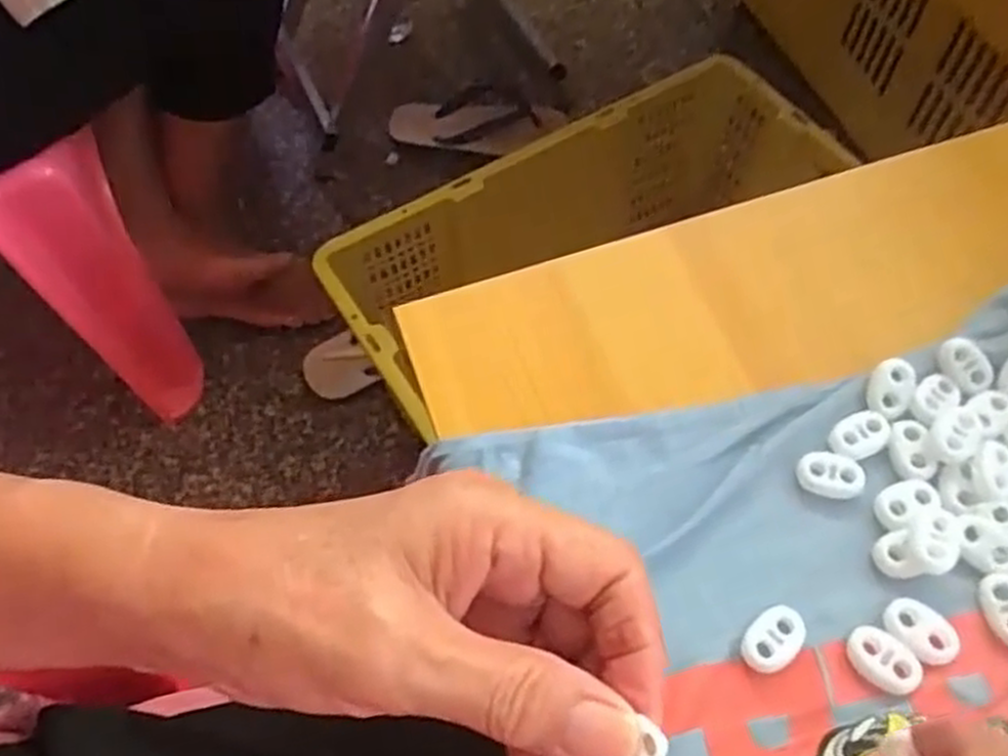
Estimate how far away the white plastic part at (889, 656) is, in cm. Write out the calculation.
Edge pixels: (849, 634), (919, 686)
True size: about 2.7 cm
Apparent size = sqrt((919 - 849)^2 + (686 - 634)^2) = 87 px
Focal length: about 820 px
Depth = focal length * true size / apparent size = 820 * 2.7 / 87 = 25.4 cm
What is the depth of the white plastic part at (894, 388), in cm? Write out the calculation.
Edge pixels: (891, 358), (891, 420)
True size: about 2.3 cm
Apparent size = 420 - 358 = 62 px
Depth = focal length * true size / apparent size = 820 * 2.3 / 62 = 30.4 cm
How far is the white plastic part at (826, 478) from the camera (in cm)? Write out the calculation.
Edge pixels: (796, 467), (865, 483)
True size: about 2.5 cm
Apparent size = sqrt((865 - 796)^2 + (483 - 467)^2) = 71 px
Depth = focal length * true size / apparent size = 820 * 2.5 / 71 = 28.9 cm
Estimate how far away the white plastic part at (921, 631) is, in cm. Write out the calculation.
Edge pixels: (891, 601), (955, 659)
True size: about 2.7 cm
Apparent size = sqrt((955 - 891)^2 + (659 - 601)^2) = 86 px
Depth = focal length * true size / apparent size = 820 * 2.7 / 86 = 25.7 cm
